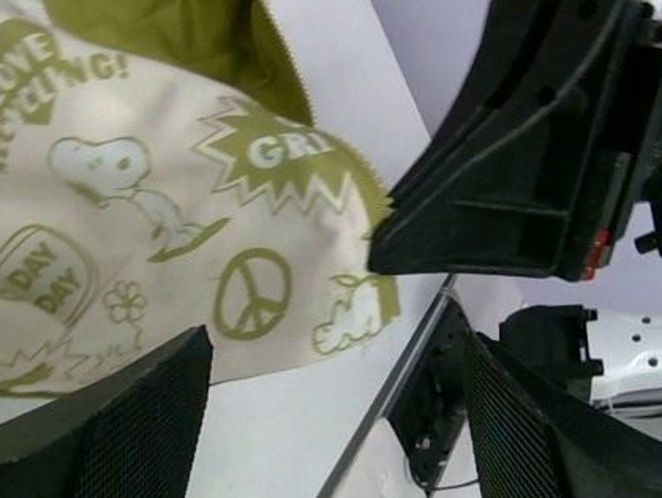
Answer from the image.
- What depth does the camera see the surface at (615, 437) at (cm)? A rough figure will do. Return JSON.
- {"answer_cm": 8}
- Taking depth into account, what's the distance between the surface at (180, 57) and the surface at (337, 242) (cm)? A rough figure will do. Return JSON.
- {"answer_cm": 26}
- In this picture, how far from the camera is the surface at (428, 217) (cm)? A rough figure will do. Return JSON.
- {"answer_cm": 20}
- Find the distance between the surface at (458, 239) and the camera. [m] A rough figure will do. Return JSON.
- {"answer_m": 0.21}
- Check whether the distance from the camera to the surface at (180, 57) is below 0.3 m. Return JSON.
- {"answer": false}
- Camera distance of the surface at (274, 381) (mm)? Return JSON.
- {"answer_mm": 414}
